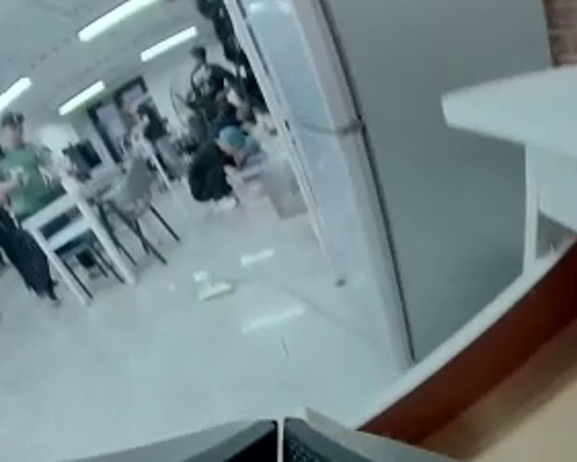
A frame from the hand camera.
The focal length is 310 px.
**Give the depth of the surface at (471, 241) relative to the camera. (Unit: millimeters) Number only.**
680

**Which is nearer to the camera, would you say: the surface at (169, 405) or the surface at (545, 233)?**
surface at (545, 233)

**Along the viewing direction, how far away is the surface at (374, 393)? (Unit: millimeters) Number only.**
835

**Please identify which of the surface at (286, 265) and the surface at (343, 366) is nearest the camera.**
surface at (343, 366)

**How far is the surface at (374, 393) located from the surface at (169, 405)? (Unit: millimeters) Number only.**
829

